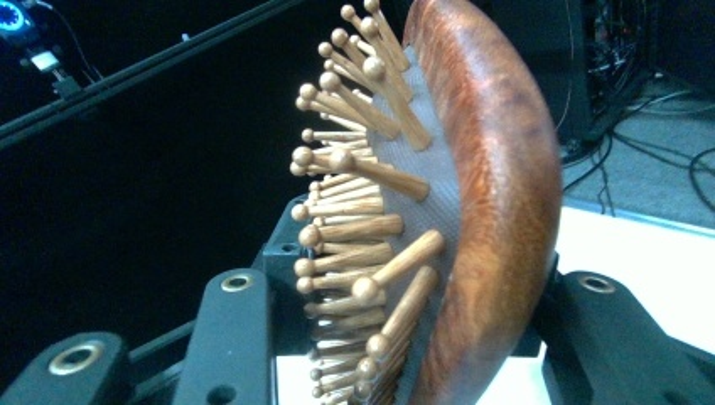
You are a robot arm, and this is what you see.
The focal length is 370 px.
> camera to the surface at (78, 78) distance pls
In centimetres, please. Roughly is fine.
88 centimetres.
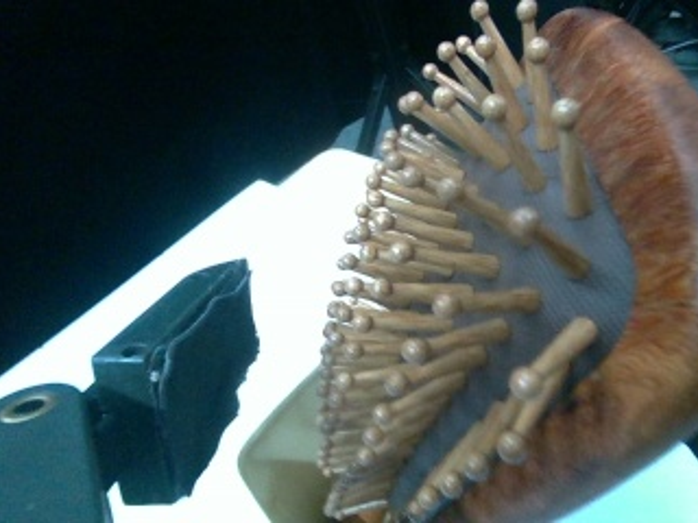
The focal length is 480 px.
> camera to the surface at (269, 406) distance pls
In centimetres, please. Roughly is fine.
31 centimetres.
